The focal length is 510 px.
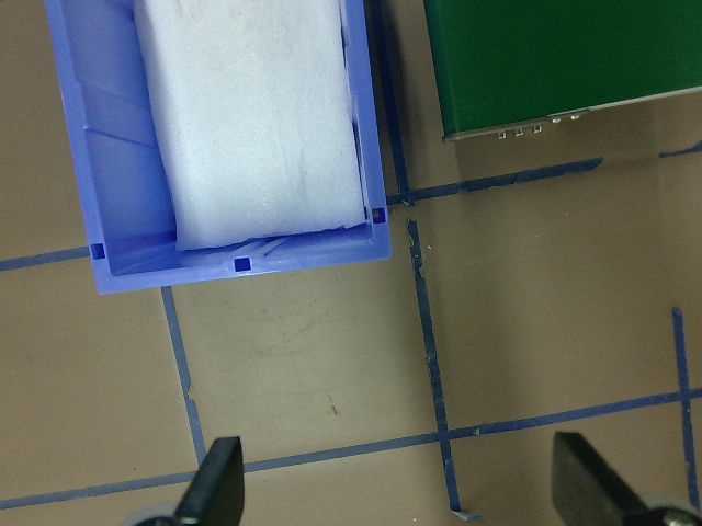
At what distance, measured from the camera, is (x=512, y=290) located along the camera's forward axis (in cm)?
48.5

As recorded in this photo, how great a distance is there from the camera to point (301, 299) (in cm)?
48.5

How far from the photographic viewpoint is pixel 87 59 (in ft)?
1.134

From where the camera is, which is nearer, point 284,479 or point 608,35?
point 608,35

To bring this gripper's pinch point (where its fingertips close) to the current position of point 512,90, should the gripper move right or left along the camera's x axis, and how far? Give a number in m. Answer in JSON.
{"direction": "right", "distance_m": 0.111}

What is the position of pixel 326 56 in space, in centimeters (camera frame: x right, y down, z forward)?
(-2.3, -17.6, 42.8)

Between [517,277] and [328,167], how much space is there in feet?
0.677

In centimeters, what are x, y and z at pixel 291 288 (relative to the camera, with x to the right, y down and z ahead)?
(-6.0, 2.3, 48.4)

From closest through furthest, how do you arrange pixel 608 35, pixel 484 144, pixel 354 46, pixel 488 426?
pixel 354 46 < pixel 608 35 < pixel 484 144 < pixel 488 426

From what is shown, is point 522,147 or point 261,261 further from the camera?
point 522,147

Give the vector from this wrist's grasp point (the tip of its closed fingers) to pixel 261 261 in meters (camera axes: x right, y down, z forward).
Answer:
(-0.074, -0.060, 0.179)

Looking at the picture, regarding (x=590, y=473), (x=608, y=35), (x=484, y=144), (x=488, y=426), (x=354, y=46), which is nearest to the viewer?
(x=590, y=473)

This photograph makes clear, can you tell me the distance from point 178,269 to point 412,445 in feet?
0.976

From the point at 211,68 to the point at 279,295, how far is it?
20.9cm

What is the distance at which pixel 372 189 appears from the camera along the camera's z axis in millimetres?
337

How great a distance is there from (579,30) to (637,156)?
14.4 cm

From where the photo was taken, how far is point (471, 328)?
489 mm

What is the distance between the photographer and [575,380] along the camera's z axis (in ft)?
1.626

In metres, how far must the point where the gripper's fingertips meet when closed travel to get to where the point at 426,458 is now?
0.375

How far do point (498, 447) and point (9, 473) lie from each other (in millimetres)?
491

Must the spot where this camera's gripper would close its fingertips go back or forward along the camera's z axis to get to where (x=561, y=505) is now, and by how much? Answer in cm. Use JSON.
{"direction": "back", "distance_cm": 2.1}

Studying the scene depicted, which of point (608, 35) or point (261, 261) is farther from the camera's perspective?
point (608, 35)

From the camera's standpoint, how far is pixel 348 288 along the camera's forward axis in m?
0.484

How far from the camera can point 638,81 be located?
15.42 inches

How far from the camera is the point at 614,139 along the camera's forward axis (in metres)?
0.467

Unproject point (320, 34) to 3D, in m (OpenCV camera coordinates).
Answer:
(-0.028, -0.193, 0.426)
